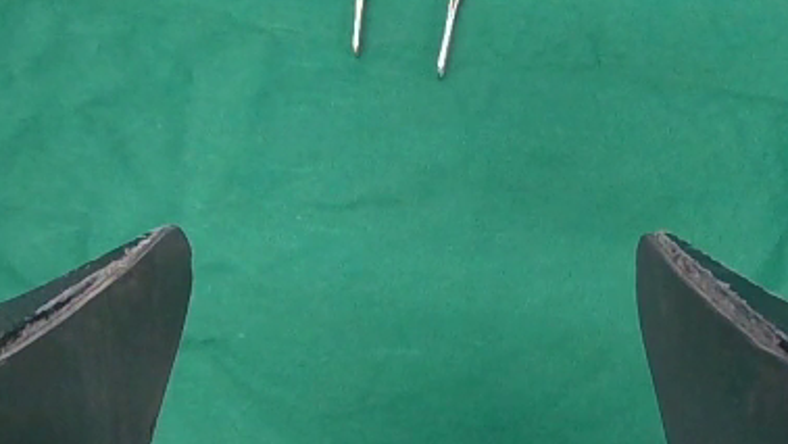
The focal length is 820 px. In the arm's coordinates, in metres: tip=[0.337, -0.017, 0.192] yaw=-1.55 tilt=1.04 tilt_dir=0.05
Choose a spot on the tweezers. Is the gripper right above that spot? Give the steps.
Tweezers: pixel (359, 19)
Spot straight below the gripper: (457, 267)
Error right in the image ≈ -0.041 m
Error up in the image ≈ 0.100 m
Image right, in the arm's axes = (cos(yaw), sin(yaw)) = (cos(-1.55), sin(-1.55)) = (0.021, -1.000)
Image up, in the arm's axes = (-sin(yaw), cos(yaw)) = (1.000, 0.021)
Move = error right * image right + error up * image up = -0.041 * (0.021, -1.000) + 0.100 * (1.000, 0.021) = (0.099, 0.043) m
Goal = tip + move = (0.337, -0.017) + (0.099, 0.043) = (0.436, 0.026) m
Length of the move = sqrt(0.099^2 + 0.043^2) = 0.108 m
Lined up (within 0.02 m)? 0.108 >= 0.02, so no
